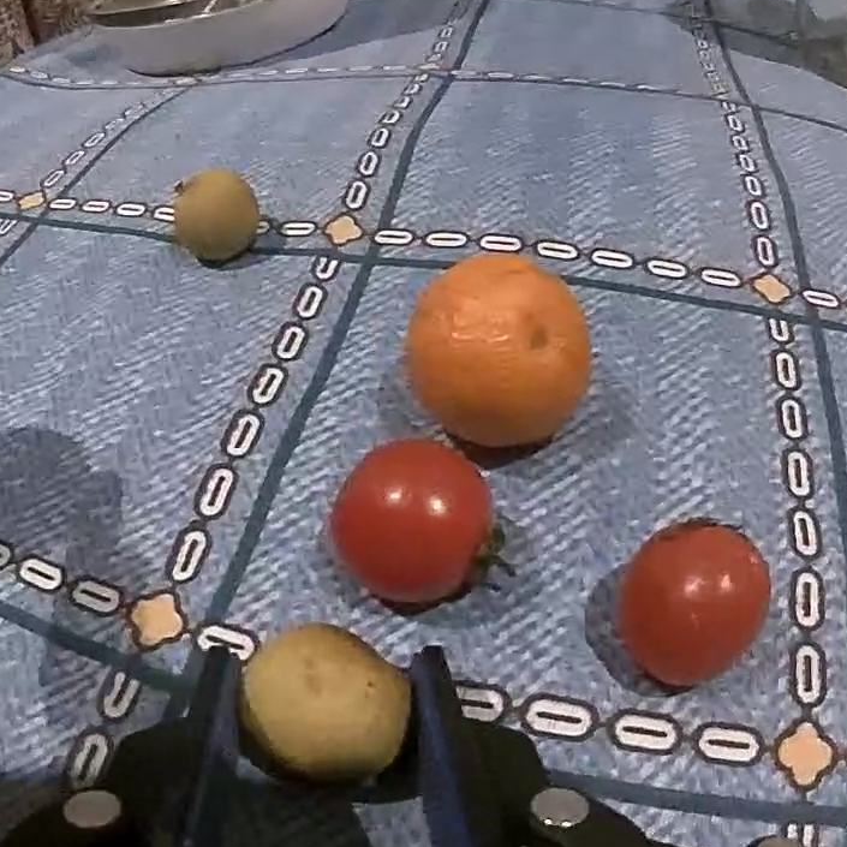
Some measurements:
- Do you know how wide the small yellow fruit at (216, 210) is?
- About 1.0 in.
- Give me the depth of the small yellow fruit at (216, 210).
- About 8.1 in.
